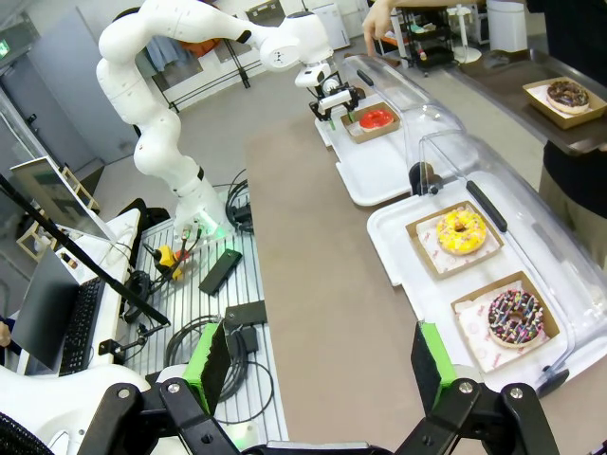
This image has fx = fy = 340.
Which sits in front relative to the camera, pixel <218, 281> or pixel <70, 127>?
Answer: pixel <218, 281>
How far would I have to move to get from pixel <395, 179> to pixel <70, 127> in a straight line?
Answer: approx. 470.0 centimeters
How much more distant than pixel <395, 179> is pixel <238, 115>?
Answer: approx. 267.9 centimeters
Is pixel <241, 322> or is pixel <237, 122> the farther one from the camera?
Answer: pixel <237, 122>
Pixel <372, 353> and pixel <241, 322>: distance?
Answer: approx. 39.2 centimeters
how far away is pixel <372, 353> from the camera in this shot
Answer: approx. 53.0 centimeters
